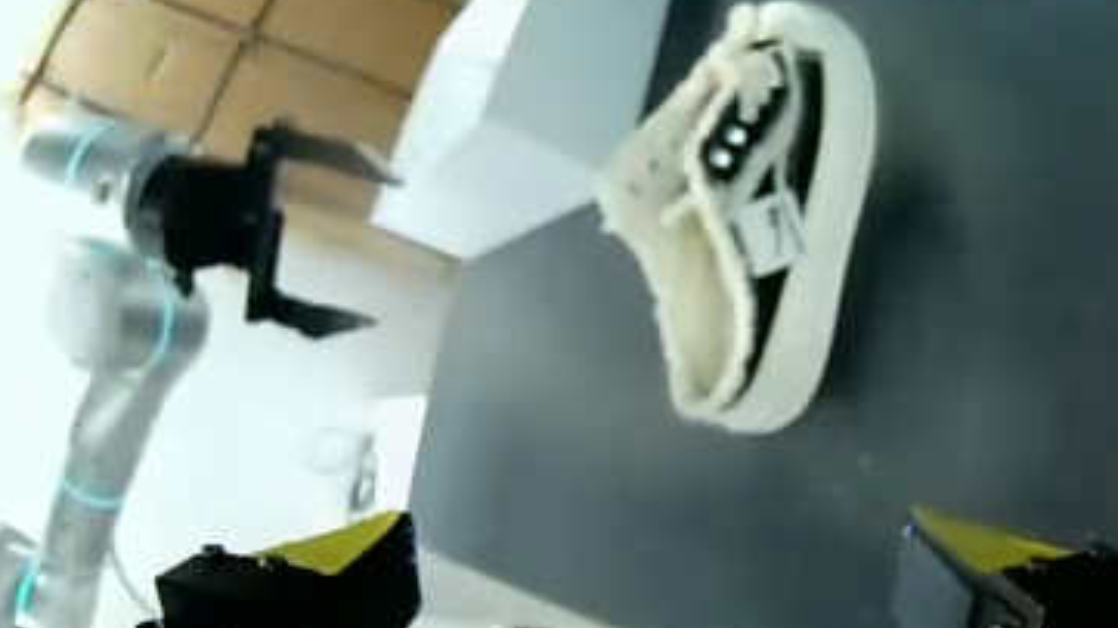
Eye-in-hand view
To push the sneaker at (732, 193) out of the shot without it ever being centred, should the camera turn right or left?
(A) right
(B) left
B
If the sneaker were pushed a little toward the left edge of the frame, would it get farther from the centre?
(A) yes
(B) no
B
